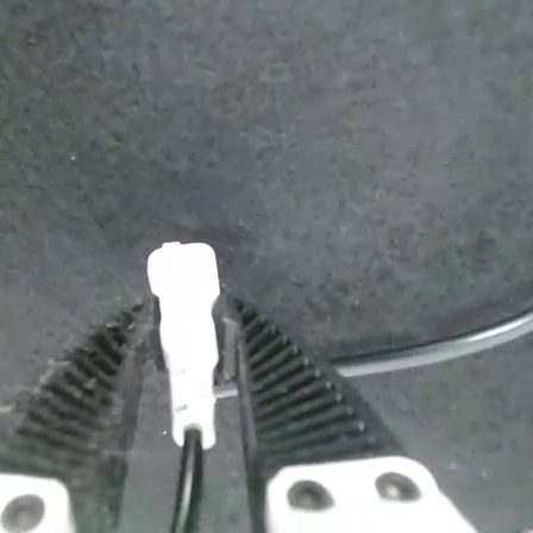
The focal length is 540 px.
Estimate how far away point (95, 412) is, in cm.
9.3
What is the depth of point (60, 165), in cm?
11.9
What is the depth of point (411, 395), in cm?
14.6
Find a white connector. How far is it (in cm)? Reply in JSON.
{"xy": [183, 280], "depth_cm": 12.4}
